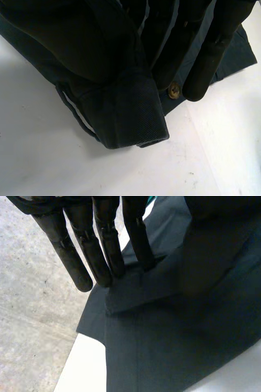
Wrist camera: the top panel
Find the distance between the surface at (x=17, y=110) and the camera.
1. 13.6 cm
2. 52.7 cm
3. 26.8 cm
1. 13.6 cm
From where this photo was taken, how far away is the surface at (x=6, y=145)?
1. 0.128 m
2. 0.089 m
1. 0.128 m
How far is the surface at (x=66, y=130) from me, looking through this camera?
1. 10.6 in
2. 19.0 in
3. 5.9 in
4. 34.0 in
3. 5.9 in
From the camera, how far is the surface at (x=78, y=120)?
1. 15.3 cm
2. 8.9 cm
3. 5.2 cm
1. 15.3 cm
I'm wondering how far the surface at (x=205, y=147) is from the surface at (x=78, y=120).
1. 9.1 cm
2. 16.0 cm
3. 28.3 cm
2. 16.0 cm
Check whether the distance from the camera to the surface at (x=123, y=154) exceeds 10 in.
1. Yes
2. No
2. No
